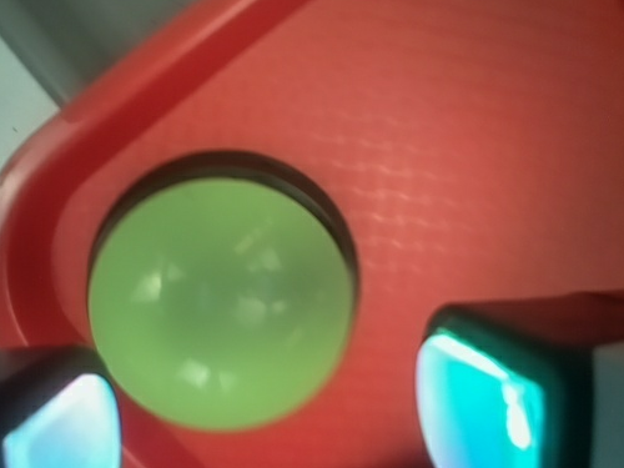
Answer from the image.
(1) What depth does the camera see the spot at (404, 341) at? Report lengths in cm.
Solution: Estimated at 15.4 centimeters.
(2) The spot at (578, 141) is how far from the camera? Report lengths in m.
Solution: Roughly 0.152 meters from the viewpoint.
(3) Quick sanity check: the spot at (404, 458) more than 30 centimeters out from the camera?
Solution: no
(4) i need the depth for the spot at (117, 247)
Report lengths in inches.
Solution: Roughly 3.9 inches.
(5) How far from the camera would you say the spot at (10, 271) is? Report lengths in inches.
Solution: Maybe 4.4 inches.
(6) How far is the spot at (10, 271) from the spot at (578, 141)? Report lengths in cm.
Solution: ~19.7 centimeters
